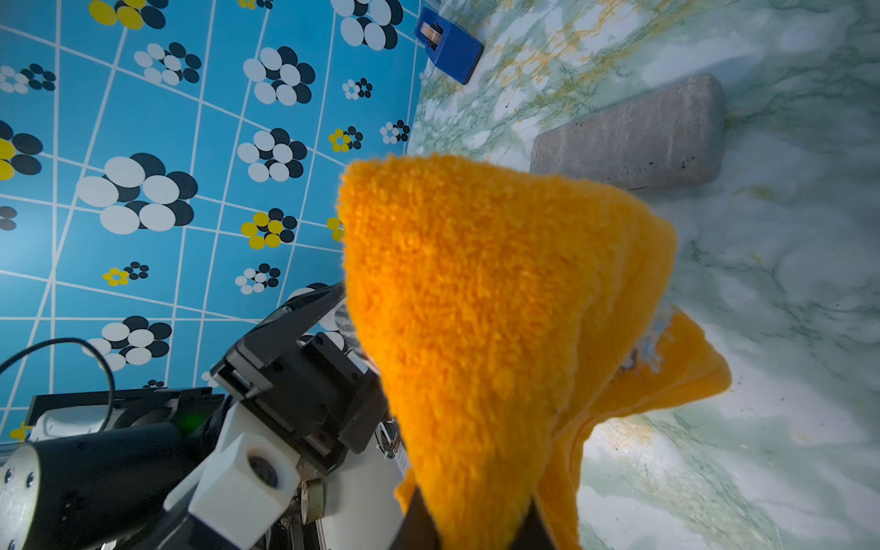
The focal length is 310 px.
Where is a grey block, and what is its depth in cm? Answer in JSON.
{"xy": [652, 142], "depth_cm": 23.7}
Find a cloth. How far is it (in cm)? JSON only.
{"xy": [508, 272], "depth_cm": 5.9}
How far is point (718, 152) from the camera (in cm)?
21.9
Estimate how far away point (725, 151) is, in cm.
22.6
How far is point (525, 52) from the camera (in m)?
0.416
